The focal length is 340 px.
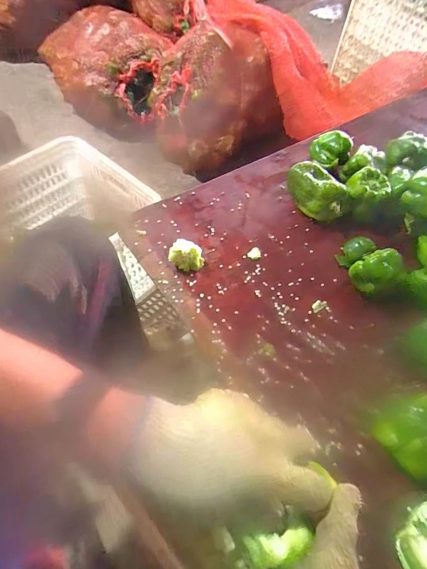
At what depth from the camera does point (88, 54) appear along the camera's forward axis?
120.4cm

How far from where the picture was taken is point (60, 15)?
1.436 metres

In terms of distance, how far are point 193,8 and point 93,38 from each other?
1.307 feet

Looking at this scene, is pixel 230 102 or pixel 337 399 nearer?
pixel 337 399

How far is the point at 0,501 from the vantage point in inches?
8.70

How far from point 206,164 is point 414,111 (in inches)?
24.61

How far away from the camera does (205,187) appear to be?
25.60 inches

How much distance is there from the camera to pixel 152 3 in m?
1.335

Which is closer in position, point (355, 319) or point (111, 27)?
point (355, 319)

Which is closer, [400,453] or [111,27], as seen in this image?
[400,453]

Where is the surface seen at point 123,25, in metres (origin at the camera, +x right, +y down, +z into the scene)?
(-0.314, -0.905, 1.181)

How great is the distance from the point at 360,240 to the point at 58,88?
134.2cm

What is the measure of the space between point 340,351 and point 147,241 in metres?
0.347

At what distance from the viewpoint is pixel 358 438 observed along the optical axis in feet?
1.362

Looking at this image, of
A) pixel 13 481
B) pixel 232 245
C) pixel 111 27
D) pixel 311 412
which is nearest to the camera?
pixel 13 481

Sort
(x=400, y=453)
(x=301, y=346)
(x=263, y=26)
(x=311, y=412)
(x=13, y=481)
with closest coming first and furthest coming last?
(x=13, y=481), (x=400, y=453), (x=311, y=412), (x=301, y=346), (x=263, y=26)

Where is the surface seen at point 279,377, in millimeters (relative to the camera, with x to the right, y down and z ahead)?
(88, 126, 455)

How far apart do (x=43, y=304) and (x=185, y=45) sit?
104.3 cm

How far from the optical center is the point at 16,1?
4.478ft

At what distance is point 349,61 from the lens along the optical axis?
1.135 meters

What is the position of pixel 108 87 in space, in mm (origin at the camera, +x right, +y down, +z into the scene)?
(-367, -690, 1181)

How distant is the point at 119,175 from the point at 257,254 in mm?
463

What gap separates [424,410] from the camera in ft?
1.212
